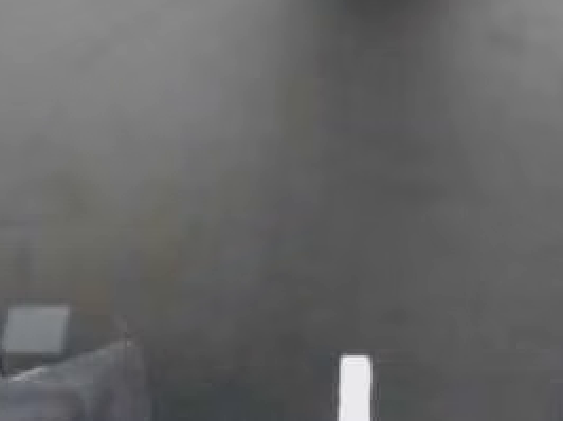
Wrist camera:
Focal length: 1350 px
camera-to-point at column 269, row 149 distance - 0.500 m.
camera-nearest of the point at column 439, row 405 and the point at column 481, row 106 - The point at column 439, row 405.
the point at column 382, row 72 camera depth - 0.521 m.
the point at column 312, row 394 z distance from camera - 0.434 m.
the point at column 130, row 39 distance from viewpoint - 0.537 m.
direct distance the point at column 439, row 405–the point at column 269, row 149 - 0.123 m.
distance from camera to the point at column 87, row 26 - 0.542 m.
